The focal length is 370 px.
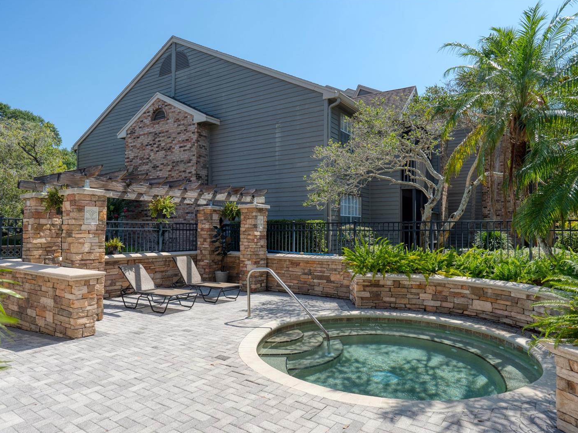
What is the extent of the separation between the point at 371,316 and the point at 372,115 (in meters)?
7.08

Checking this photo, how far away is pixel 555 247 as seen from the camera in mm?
9107

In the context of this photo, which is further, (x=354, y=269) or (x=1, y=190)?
(x=1, y=190)

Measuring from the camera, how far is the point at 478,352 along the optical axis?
17.5 feet

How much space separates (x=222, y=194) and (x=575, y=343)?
8.60 metres

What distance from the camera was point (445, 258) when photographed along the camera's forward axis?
7.80 meters

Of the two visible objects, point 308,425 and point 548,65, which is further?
point 548,65

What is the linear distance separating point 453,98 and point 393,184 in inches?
205

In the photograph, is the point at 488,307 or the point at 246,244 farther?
the point at 246,244

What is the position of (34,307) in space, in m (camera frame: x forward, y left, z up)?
(6.37, 4.30, -1.55)

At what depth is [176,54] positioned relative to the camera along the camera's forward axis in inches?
671

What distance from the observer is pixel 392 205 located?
49.9 feet

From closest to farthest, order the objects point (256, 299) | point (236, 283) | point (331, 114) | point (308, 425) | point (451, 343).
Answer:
point (308, 425) → point (451, 343) → point (256, 299) → point (236, 283) → point (331, 114)

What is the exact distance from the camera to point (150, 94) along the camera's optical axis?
1786 cm

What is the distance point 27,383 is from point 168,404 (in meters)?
1.78

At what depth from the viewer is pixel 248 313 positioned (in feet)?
23.8

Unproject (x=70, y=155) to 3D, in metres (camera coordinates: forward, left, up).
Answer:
(37.10, 21.56, 6.06)

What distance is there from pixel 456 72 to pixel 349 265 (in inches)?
270

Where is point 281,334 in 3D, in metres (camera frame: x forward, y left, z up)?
(6.35, 0.12, -2.04)

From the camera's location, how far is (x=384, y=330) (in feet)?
21.5

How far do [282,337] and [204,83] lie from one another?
1317 centimetres

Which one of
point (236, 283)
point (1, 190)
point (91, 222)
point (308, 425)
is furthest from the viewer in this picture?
point (1, 190)

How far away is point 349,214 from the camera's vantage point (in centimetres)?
1416
